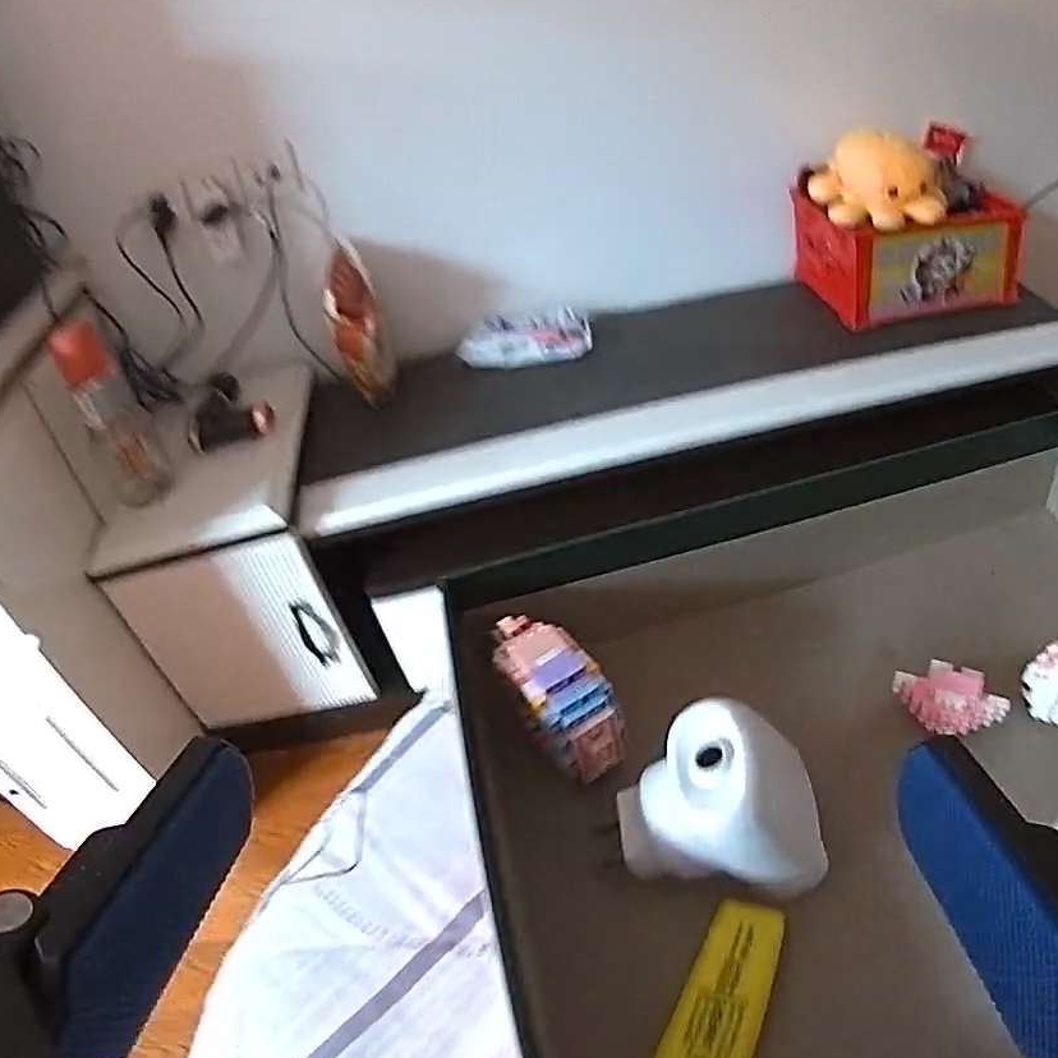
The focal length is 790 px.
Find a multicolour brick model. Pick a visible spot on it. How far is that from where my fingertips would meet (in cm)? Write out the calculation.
Where the fingertips would meet: at (566, 722), depth ≈ 13.1 cm
Multicolour brick model: at (565, 699), depth ≈ 23.7 cm
Forward = object depth - fingertip depth = 23.7 - 13.1 = 10.6 cm
Right of the fingertips ≈ -0.1 cm
Down from the fingertips ≈ 2.1 cm
Total distance = √(forward² + right² + down²) = √(10.6² + (-0.1)² + 2.1²) = 10.8 cm
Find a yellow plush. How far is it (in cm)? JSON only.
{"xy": [877, 174], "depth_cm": 96.7}
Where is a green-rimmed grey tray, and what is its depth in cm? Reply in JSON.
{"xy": [843, 967], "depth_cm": 19.8}
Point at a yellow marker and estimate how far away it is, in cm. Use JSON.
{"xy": [699, 1057], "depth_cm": 17.5}
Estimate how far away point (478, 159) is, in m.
1.053
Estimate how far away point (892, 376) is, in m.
0.989
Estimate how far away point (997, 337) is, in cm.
102.4
